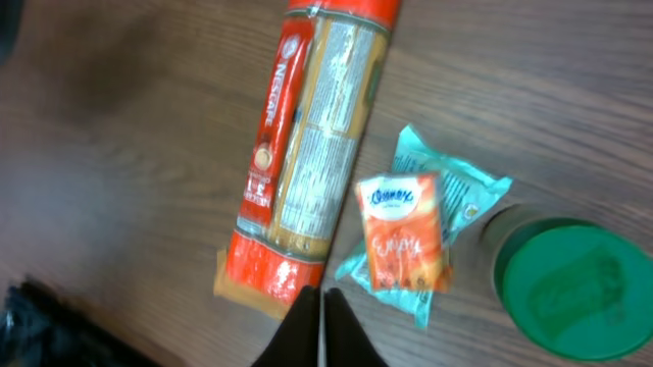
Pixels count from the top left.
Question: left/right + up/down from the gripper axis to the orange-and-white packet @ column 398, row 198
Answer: Right by 4.5cm; down by 2.2cm

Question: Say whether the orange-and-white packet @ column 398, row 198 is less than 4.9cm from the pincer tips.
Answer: Nope

